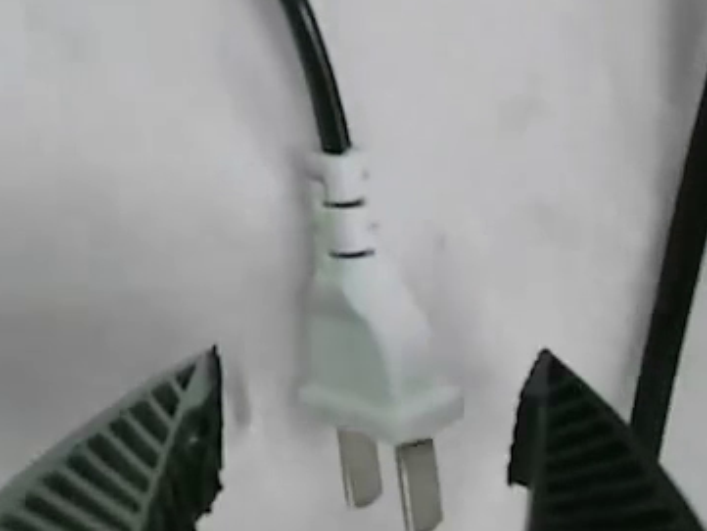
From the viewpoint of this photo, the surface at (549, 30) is 12 cm away.
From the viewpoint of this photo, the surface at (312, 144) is 13 cm away.
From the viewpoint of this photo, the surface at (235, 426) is 15 cm away.
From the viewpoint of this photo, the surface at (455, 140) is 13 cm away.
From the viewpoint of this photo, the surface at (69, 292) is 13 cm away.
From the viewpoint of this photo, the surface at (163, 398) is 12 cm away.
